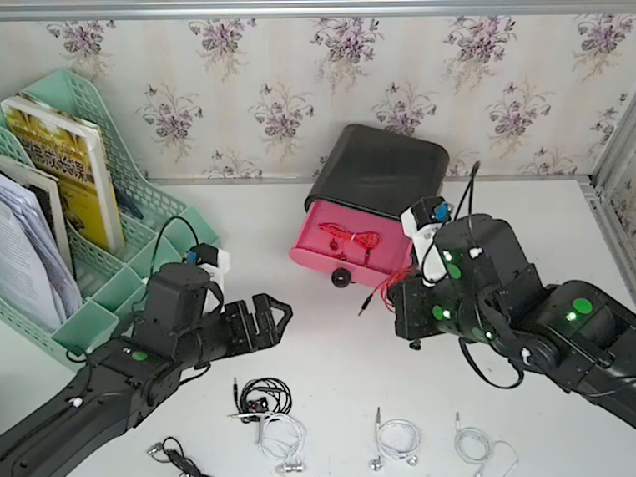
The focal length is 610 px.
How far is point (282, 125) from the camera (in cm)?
117.8
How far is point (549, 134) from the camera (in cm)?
119.7
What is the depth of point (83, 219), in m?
1.053
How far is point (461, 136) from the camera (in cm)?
121.7
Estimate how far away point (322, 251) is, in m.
0.944
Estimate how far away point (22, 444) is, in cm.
49.0
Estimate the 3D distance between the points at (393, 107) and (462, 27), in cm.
18.9
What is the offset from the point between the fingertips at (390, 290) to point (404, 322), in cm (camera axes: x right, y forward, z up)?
-0.3, -10.9, -2.5
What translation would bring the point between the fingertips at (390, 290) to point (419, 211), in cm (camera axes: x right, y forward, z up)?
1.5, -10.0, 9.2
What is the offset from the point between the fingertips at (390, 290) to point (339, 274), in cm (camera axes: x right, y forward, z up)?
-5.0, 16.6, 1.0
